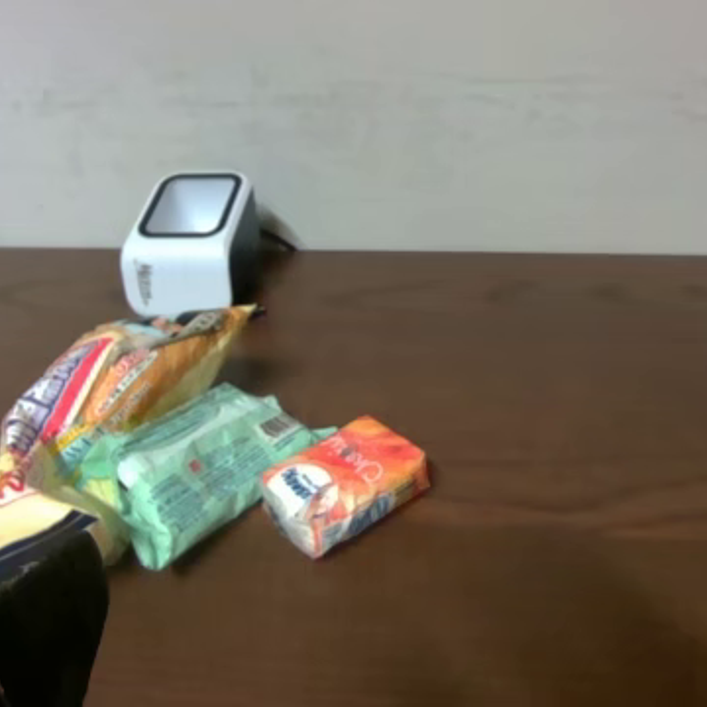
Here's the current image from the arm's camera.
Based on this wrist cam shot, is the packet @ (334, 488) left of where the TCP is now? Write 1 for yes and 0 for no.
1

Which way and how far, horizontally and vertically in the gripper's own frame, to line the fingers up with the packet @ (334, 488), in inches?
It's 1.5 in to the left and 4.4 in down.

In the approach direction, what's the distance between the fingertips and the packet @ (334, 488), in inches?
6.9 in more.

